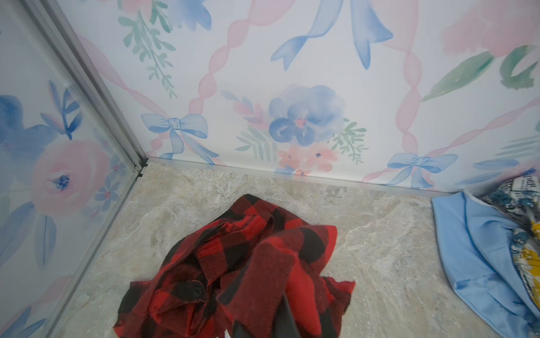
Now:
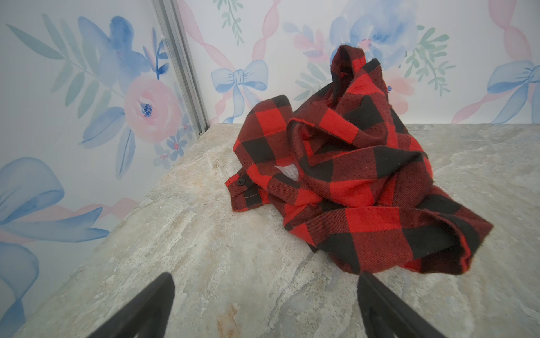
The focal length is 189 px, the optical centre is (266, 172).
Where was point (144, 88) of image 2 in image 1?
[54, 161]
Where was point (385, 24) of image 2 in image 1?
[318, 112]
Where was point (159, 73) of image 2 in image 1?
[70, 132]
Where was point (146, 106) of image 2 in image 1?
[61, 179]
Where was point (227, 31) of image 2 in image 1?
[156, 83]
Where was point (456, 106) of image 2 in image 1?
[366, 172]
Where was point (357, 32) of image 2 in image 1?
[294, 112]
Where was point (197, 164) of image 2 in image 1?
[134, 238]
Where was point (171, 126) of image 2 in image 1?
[97, 178]
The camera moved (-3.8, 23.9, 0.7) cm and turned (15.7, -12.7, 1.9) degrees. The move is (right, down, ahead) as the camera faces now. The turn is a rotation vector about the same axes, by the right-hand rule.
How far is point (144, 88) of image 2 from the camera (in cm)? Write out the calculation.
Same point in image 1: (54, 161)
Lens distortion: small, but non-square pixels can throw off triangulation
Estimated depth: about 36.5 cm
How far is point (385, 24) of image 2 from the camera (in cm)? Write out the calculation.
Same point in image 1: (318, 112)
Lens distortion: small, but non-square pixels can throw off triangulation
Estimated depth: about 34.6 cm
